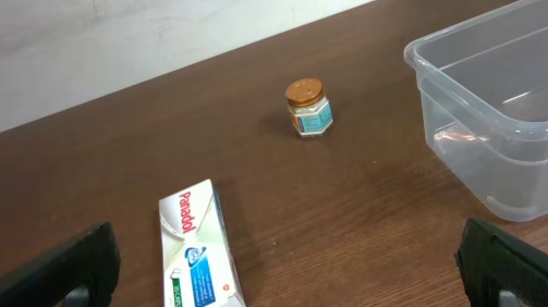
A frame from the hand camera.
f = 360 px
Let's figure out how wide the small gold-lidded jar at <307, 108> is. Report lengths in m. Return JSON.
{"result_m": 0.041}

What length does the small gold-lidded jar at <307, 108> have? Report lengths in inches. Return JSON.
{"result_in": 2.4}

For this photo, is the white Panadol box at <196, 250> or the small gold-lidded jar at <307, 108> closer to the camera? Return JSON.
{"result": "white Panadol box"}

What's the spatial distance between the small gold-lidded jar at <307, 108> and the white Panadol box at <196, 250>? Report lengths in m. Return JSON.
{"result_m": 0.170}

